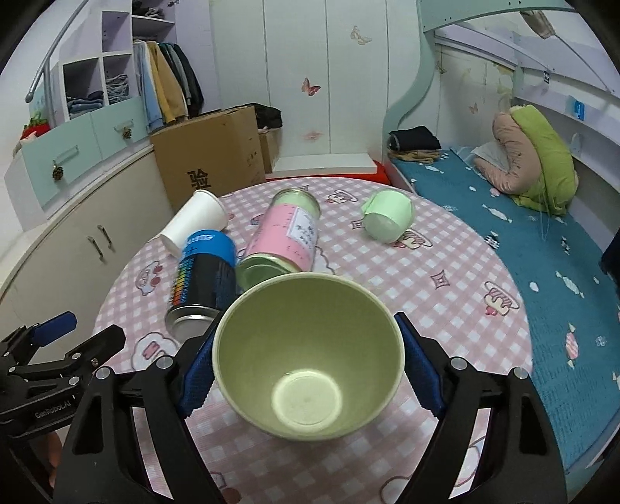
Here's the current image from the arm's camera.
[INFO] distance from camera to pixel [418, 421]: 0.134 m
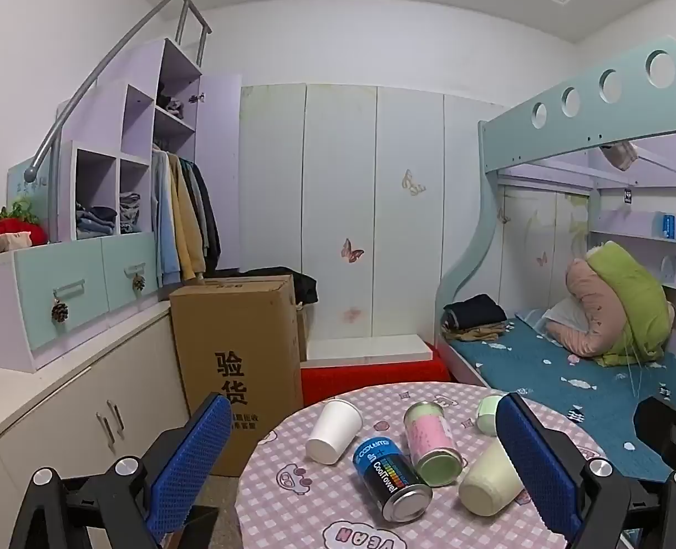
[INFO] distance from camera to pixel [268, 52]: 1.695 m
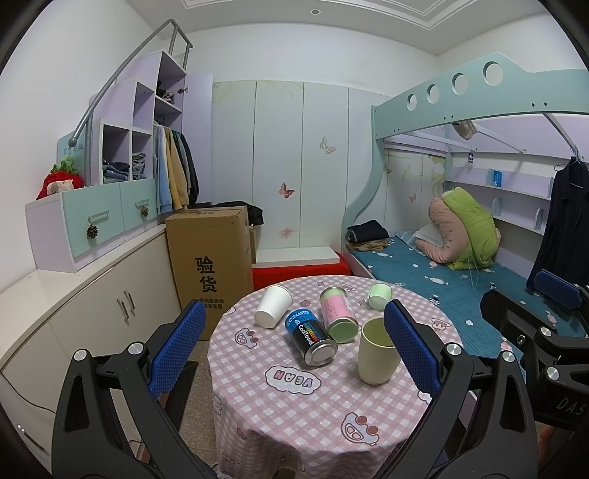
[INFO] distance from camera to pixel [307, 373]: 0.349 m
